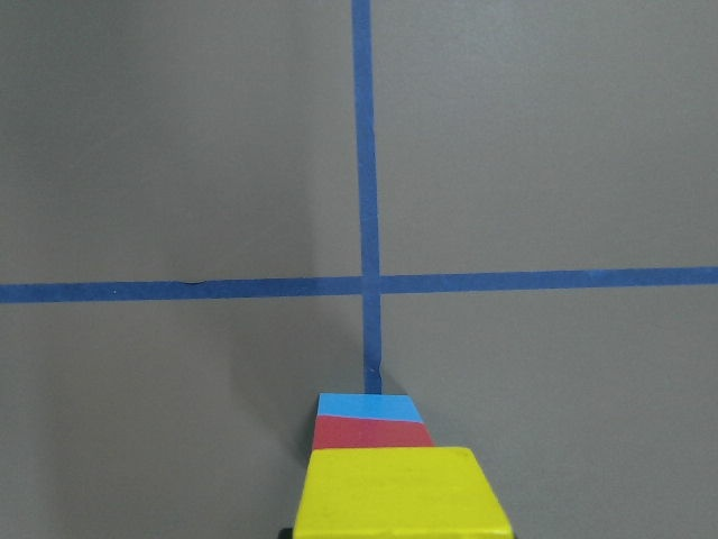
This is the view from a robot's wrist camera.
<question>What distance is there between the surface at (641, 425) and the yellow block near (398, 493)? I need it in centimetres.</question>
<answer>approx 21.6 cm</answer>
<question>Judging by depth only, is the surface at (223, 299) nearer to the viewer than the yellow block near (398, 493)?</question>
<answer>no</answer>
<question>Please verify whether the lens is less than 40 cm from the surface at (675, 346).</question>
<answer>yes</answer>
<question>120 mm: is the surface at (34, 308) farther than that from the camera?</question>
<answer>yes</answer>
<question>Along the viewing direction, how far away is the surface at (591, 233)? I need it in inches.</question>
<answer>Roughly 11.5 in from the viewpoint.</answer>
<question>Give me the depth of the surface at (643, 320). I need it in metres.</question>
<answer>It's about 0.295 m away.</answer>
